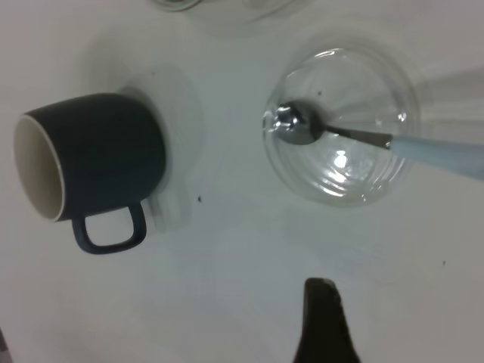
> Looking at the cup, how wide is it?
10.8 cm
